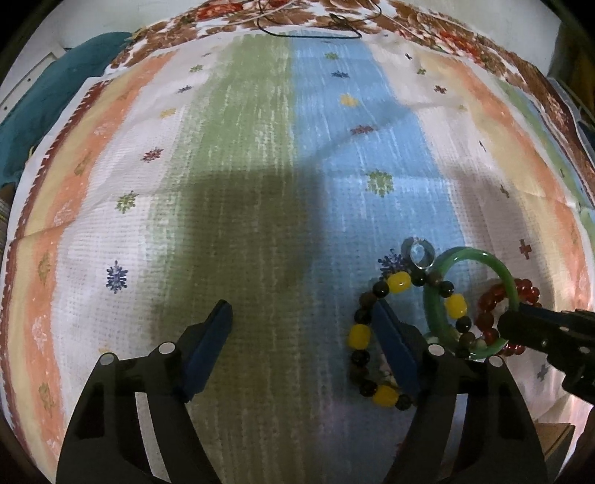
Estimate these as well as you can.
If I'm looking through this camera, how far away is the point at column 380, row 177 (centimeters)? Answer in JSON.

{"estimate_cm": 15.1}

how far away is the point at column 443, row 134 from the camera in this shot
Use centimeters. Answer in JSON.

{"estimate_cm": 17.2}

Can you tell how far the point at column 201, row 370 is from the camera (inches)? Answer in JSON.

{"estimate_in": 2.8}

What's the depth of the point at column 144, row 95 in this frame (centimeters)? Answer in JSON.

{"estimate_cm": 21.0}

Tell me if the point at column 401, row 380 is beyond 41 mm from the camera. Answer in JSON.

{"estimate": true}

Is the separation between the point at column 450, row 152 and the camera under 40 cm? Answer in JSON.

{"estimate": true}

